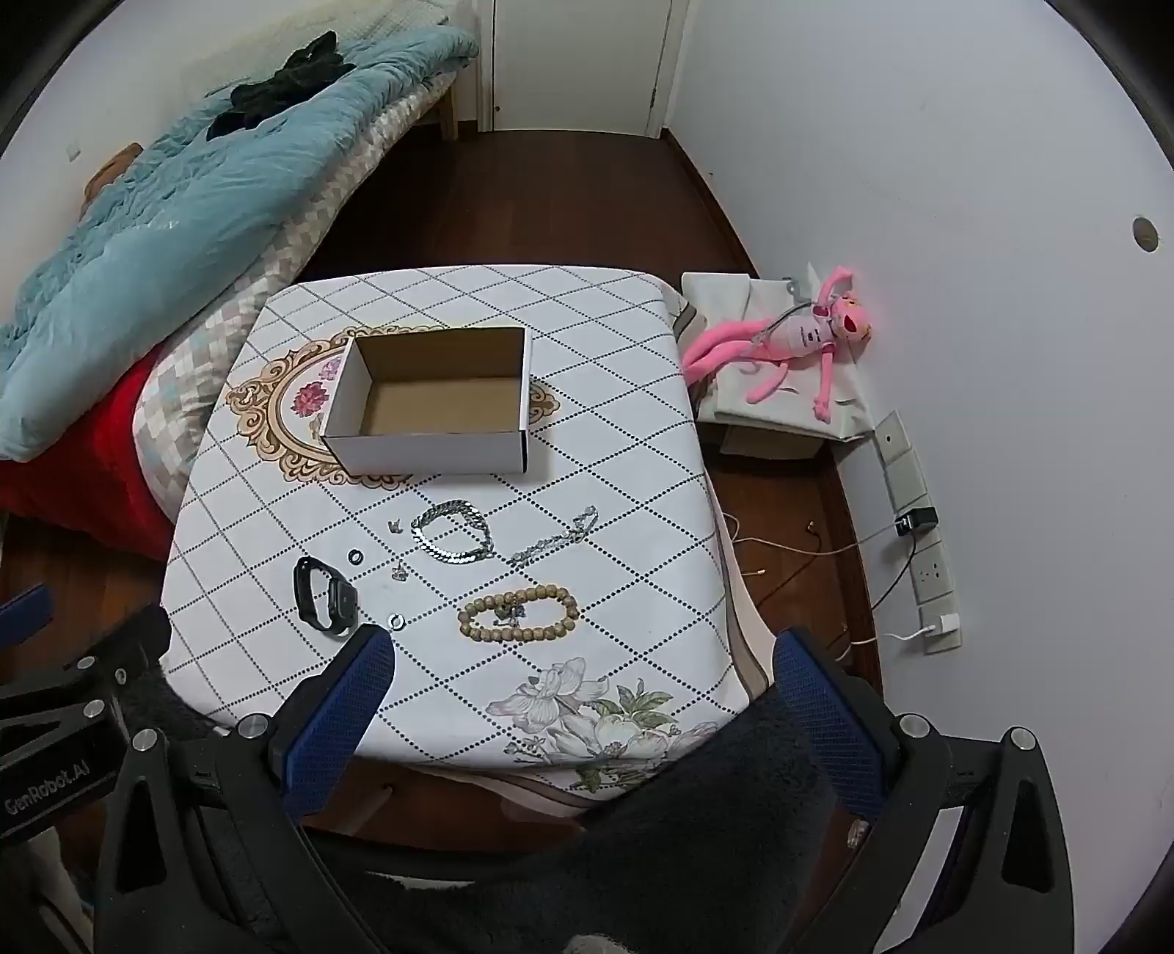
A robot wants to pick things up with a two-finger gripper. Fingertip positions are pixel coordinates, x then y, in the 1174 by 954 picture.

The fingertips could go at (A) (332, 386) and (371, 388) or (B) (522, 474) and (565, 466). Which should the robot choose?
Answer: A

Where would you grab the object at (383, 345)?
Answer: [[393, 478], [403, 431]]

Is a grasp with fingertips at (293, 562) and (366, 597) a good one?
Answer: Yes

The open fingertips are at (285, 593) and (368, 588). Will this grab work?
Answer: Yes

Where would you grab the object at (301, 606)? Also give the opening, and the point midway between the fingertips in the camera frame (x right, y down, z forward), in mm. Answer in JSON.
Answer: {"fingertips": [[289, 604], [365, 597]], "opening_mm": 79, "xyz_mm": [-226, 90, 344]}

